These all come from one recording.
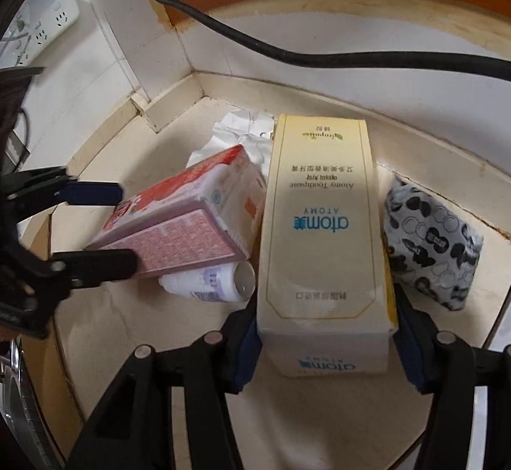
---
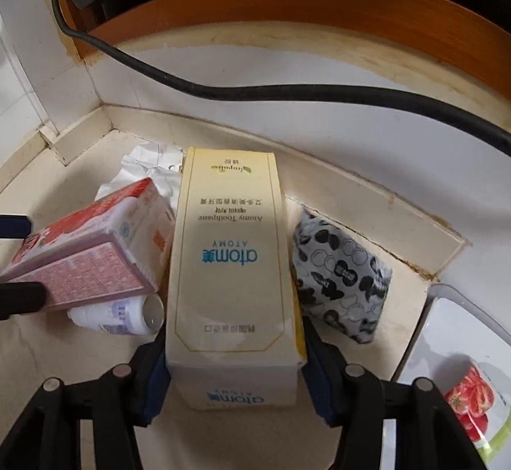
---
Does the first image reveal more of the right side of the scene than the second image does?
no

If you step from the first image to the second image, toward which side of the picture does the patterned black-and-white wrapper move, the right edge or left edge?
left edge

